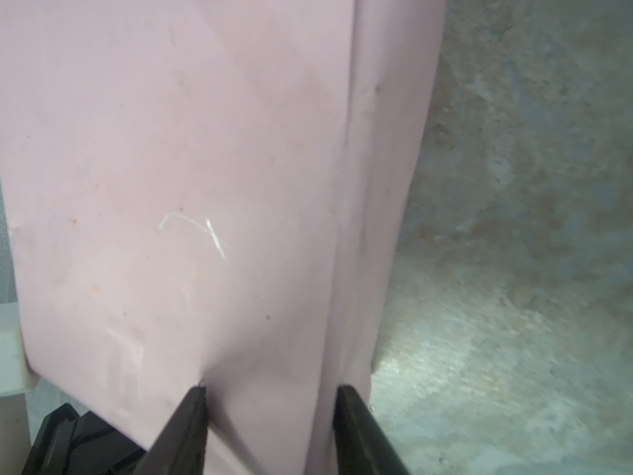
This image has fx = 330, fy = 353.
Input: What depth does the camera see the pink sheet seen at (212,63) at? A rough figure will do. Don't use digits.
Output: Seven centimetres.
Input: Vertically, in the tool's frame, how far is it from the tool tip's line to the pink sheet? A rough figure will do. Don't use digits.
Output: Up eight centimetres.
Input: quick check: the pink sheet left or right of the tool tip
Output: Left.
